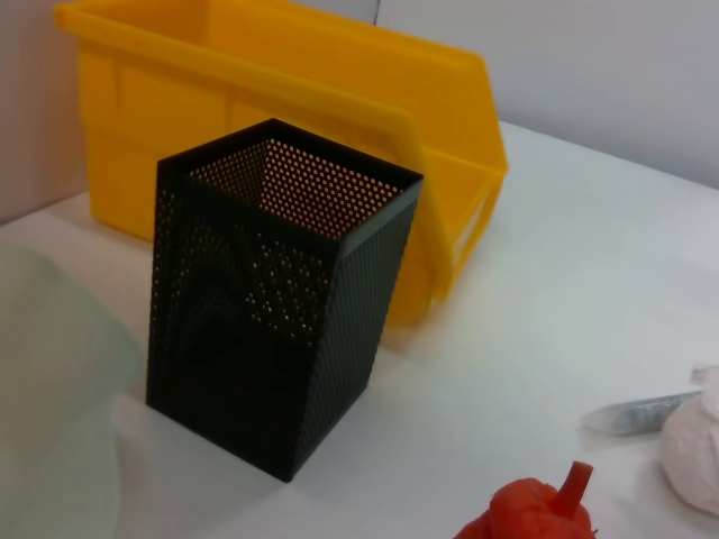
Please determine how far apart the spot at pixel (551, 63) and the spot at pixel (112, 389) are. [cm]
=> Around 59.0 cm.
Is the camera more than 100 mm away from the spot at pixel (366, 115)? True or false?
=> True.
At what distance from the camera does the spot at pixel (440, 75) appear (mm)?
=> The spot at pixel (440, 75) sits about 399 mm away.
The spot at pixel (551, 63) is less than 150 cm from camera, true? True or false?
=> True.
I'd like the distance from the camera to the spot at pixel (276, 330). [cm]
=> Estimated at 23.4 cm.
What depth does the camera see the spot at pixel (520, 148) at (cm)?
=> Looks like 64.2 cm.
